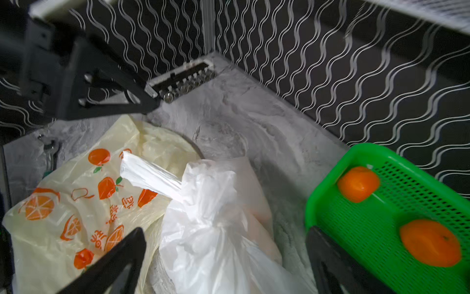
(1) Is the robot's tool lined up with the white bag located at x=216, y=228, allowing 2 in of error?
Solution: No.
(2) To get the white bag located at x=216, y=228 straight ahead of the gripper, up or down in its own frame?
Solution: Down.
